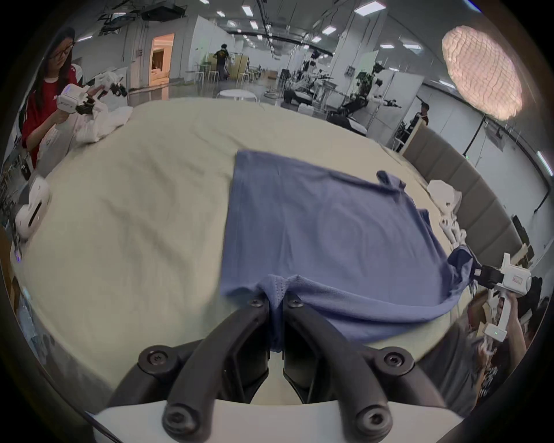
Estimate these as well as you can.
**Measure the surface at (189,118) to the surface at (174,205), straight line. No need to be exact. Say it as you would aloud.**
nineteen inches

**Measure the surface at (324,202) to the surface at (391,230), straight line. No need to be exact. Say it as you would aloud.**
eight inches

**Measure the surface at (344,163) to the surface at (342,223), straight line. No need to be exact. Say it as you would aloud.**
twelve inches

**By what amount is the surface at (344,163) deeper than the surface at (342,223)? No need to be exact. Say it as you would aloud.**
eight inches

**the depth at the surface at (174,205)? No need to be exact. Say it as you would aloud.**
ten inches

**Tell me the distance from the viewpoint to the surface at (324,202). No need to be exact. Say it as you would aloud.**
fourteen inches

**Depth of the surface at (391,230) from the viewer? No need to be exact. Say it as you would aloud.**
fourteen inches

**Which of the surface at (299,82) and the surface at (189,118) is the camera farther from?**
the surface at (299,82)

